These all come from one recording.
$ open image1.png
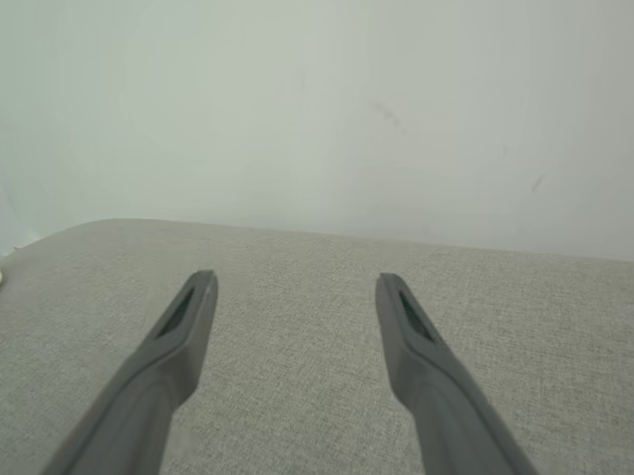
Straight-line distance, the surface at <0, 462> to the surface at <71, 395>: 1.7 inches.
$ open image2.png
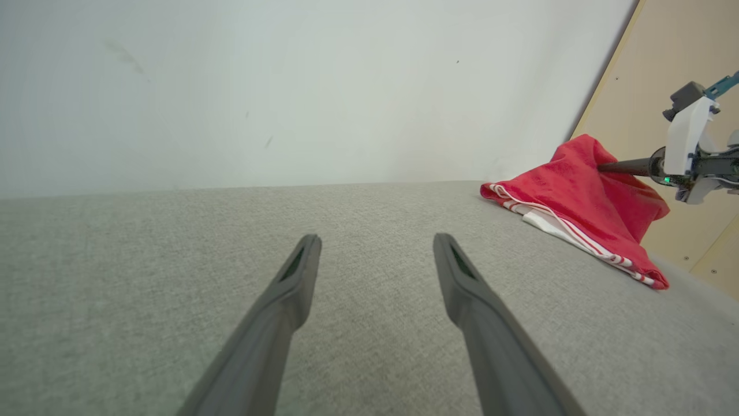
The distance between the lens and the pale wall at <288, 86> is 15.6 inches.
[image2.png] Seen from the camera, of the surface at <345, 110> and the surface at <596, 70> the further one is the surface at <596, 70>.
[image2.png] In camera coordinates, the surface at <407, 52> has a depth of 18.8 inches.
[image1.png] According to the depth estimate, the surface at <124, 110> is 26.2 inches from the camera.
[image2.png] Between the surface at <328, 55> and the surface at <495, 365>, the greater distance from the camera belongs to the surface at <328, 55>.
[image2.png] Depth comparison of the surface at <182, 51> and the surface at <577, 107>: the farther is the surface at <577, 107>.
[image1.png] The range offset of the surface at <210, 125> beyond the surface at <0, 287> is 8.8 inches.
